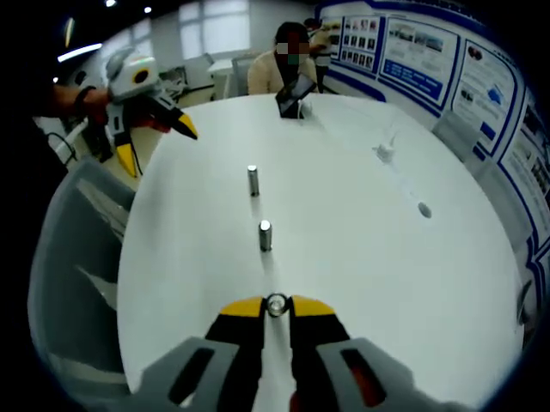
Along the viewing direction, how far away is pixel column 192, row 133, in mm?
roughly 241 mm
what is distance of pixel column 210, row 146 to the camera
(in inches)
roughly 15.6 in
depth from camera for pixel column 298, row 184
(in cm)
roughly 31.9 cm
